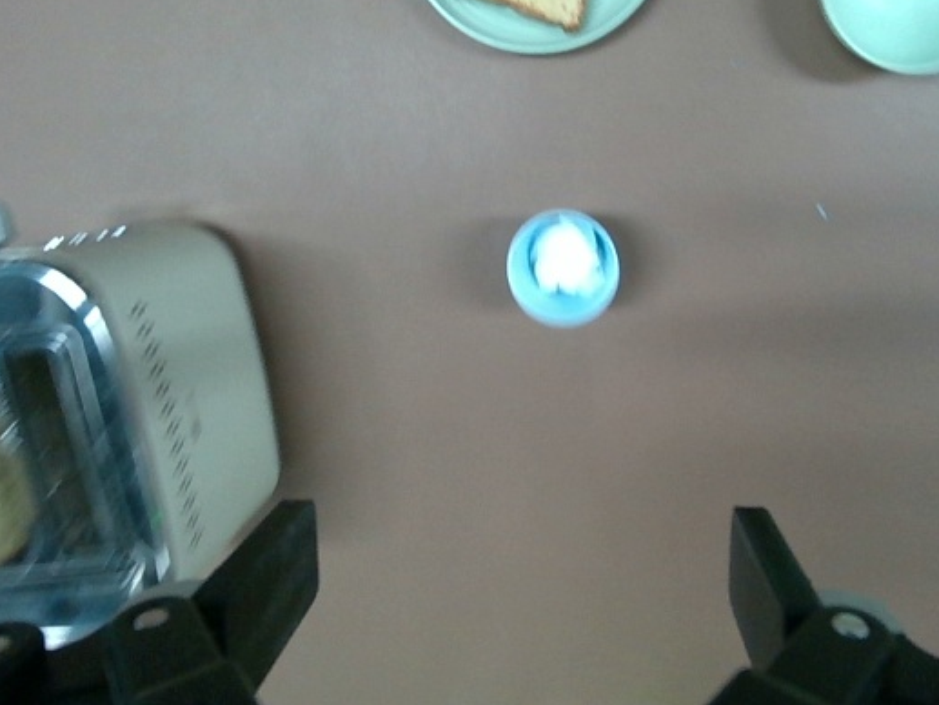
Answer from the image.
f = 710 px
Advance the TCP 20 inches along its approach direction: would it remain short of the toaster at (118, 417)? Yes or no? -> No
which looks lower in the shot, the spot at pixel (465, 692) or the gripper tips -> The spot at pixel (465, 692)
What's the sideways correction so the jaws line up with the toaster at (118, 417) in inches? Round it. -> Left by 10 inches
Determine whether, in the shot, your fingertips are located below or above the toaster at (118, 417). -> Below
